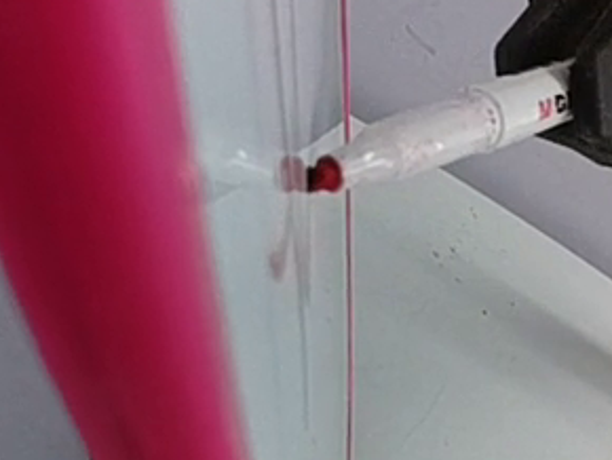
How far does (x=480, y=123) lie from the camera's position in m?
0.09

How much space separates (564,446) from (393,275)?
20.7 centimetres

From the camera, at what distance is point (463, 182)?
0.83m

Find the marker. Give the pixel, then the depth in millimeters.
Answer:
(452, 136), 91 millimeters

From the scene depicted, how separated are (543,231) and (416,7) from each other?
29.6 cm

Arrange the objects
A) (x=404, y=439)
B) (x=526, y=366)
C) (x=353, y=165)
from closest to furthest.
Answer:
1. (x=353, y=165)
2. (x=404, y=439)
3. (x=526, y=366)

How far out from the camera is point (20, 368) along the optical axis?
426mm

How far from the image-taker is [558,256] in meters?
0.75

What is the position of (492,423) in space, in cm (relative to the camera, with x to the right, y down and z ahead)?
(14.7, 14.8, 53.2)

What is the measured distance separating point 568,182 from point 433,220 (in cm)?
18.8

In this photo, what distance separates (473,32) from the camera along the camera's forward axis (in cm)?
77.1

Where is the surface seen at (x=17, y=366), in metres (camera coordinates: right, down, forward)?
(-0.184, 0.083, 0.427)

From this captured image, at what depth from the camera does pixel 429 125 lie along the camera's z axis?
0.09 m

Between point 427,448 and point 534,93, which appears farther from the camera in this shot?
point 427,448

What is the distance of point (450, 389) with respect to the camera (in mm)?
545

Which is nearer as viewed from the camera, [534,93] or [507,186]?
[534,93]

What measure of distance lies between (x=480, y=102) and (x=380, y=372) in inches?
17.89

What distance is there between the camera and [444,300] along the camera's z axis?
2.039 ft
